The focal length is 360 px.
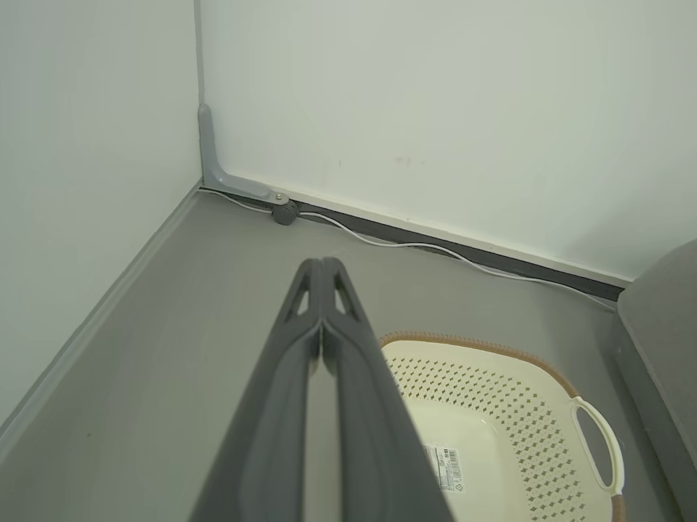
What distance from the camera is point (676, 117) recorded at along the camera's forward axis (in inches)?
22.01

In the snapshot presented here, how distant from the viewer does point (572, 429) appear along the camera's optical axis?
0.435 metres

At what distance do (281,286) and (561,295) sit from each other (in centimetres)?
58.0

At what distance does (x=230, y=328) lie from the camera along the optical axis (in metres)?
0.529

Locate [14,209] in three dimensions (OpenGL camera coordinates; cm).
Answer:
(-29.5, 4.6, -27.5)

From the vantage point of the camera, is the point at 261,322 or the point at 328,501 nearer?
the point at 328,501

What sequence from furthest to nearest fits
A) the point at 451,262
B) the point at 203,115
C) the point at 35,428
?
the point at 451,262
the point at 203,115
the point at 35,428

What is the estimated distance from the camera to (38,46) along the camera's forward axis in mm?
255

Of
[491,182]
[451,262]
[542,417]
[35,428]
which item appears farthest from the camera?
[451,262]

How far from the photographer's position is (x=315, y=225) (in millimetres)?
736

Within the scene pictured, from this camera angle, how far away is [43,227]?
31.2cm

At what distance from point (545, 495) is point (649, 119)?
0.559 metres

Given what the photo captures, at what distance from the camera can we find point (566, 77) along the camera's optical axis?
53.7 centimetres

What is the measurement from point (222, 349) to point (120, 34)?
41.4 centimetres

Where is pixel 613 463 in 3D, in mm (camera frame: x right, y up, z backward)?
(267, -205, -378)

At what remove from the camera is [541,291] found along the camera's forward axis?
0.770 metres

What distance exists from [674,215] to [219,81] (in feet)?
2.749

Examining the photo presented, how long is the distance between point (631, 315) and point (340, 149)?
0.556 m

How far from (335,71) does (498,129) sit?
282 millimetres

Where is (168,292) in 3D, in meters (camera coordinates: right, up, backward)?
(-0.287, -0.051, -0.540)

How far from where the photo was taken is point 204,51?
53.7 centimetres

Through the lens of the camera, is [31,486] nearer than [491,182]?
Yes

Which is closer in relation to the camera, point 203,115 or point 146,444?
point 146,444
